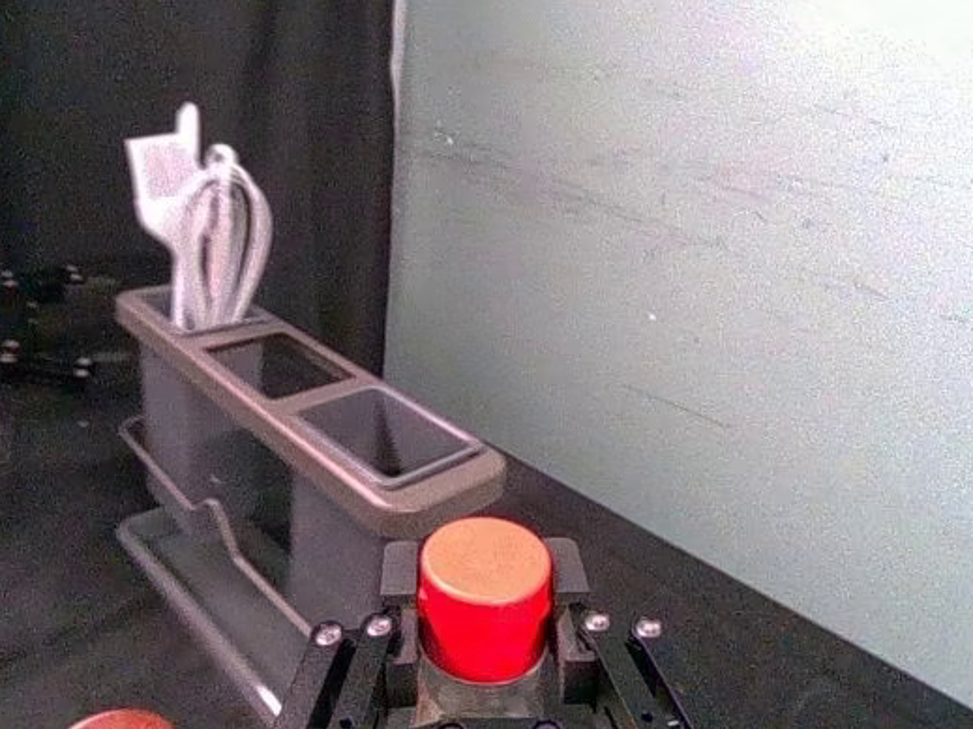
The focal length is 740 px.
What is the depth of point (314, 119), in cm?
101.0
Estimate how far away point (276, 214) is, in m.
1.047
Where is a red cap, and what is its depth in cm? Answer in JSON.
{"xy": [482, 566], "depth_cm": 13.4}
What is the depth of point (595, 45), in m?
0.816
